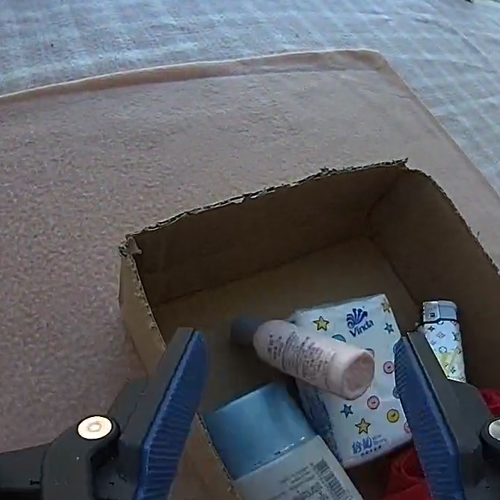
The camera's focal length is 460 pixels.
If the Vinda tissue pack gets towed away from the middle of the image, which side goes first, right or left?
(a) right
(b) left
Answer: a
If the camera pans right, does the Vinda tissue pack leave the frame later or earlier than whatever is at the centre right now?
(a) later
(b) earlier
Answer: a
